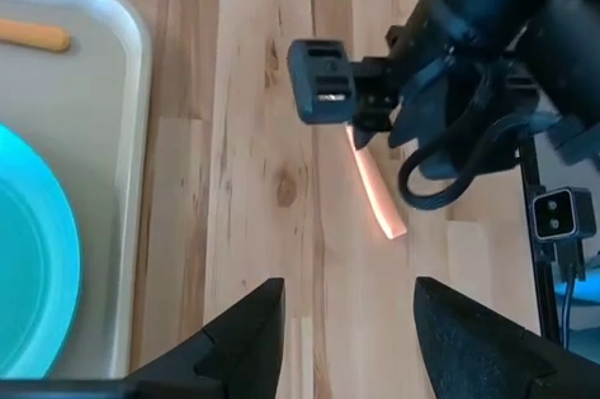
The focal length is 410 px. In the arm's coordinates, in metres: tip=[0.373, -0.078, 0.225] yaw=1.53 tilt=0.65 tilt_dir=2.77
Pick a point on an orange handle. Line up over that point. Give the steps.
Orange handle: at (42, 37)
Spot straight below the gripper: (262, 325)
Offset right in the image ≈ -0.184 m
Offset up in the image ≈ 0.223 m
Image right, in the arm's axes = (cos(yaw), sin(yaw)) = (cos(1.53), sin(1.53)) = (0.041, 0.999)
Image up, in the arm's axes = (-sin(yaw), cos(yaw)) = (-0.999, 0.041)
Move = offset right × image right + offset up × image up = -0.184 × (0.041, 0.999) + 0.223 × (-0.999, 0.041) = (-0.230, -0.175) m
Target = tip + move = (0.373, -0.078) + (-0.230, -0.175) = (0.143, -0.253) m
Distance to move = √((-0.230)² + (-0.175)²) = 0.289 m
Lined up to begin with (within 0.02 m)? 0.289 ≥ 0.02, so no
